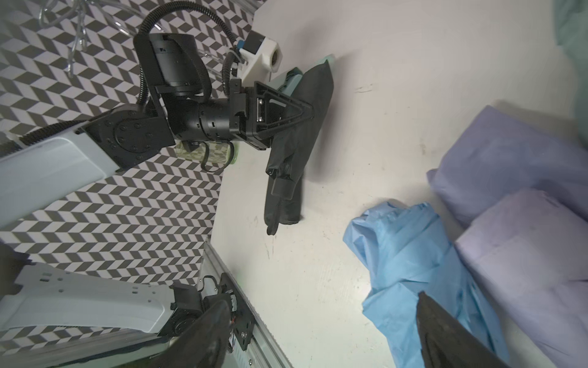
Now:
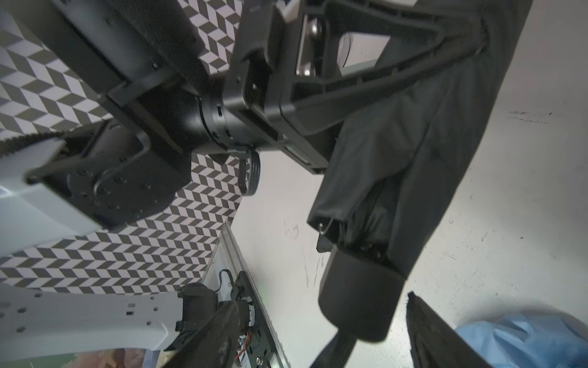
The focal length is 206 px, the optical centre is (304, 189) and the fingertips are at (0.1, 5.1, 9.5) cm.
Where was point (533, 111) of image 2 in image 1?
[364, 85]
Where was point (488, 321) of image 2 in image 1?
[354, 218]
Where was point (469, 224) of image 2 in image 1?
[347, 168]
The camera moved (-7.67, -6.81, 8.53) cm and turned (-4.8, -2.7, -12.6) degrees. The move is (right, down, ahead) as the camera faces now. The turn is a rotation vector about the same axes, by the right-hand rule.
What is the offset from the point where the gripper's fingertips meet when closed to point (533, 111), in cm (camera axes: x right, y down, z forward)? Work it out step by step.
Same point in image 1: (364, 85)
Lens distortion: small
With the camera's turn undone = (364, 85) rotated by (4.8, 2.7, 12.6) degrees = (402, 78)
Shift in x = 402 - 533 = -131 px
Pixels from centre = 402 - 304 = 98 px
Depth = (focal length * move right - pixels from centre * move ahead) / shift = (206 * (-7.67) - 98 * 8.53) / (-131) = (-1580.02 - 835.94) / (-131) = -2415.96 / (-131) = 18.4 cm
Right of the camera: about 20.5 cm
Down from the camera: about -6.6 cm
From the fingertips = (right, down, depth) - fingertips = (20.5, -6.6, 18.4) - (0.1, 5.1, 9.5) = (20.4, -11.7, 8.9) cm
Between the fingers? no
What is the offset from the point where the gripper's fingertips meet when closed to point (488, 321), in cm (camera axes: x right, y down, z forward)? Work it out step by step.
Same point in image 1: (354, 218)
Lens distortion: small
With the camera's turn undone = (354, 218) rotated by (4.8, 2.7, 12.6) degrees = (358, 212)
Shift in x = 358 - 488 = -130 px
Pixels from centre = 358 - 304 = 54 px
Depth = (focal length * move right - pixels from centre * move ahead) / shift = (206 * (-7.67) - 54 * 8.53) / (-130) = (-1580.02 - 460.62) / (-130) = -2040.64 / (-130) = 15.7 cm
Right of the camera: about 14.1 cm
Down from the camera: about 9.4 cm
From the fingertips = (right, down, depth) - fingertips = (14.1, 9.4, 15.7) - (0.1, 5.1, 9.5) = (14.0, 4.3, 6.2) cm
Between the fingers? no
